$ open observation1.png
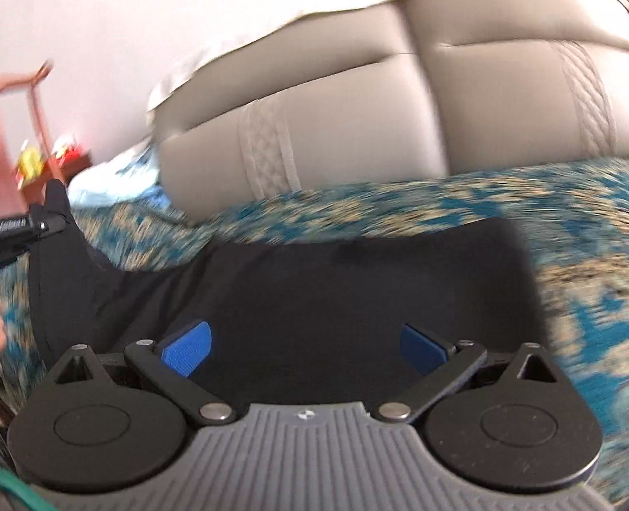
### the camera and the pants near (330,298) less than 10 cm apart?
no

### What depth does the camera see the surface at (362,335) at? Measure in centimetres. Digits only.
20.5

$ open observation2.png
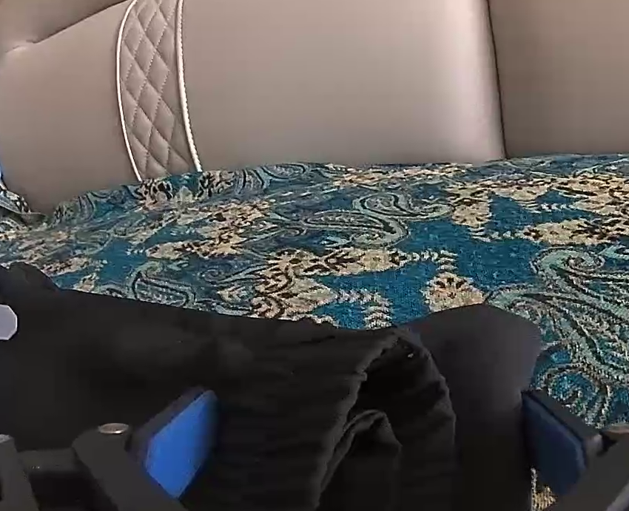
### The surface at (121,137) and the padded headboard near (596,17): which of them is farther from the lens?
surface at (121,137)

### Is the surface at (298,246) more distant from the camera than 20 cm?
yes

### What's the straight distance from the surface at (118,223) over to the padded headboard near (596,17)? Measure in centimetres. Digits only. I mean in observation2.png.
45.1

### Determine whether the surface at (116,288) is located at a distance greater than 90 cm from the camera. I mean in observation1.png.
no

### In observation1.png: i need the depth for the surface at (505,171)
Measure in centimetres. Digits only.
39.2

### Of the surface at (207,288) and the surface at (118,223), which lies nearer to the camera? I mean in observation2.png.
surface at (207,288)

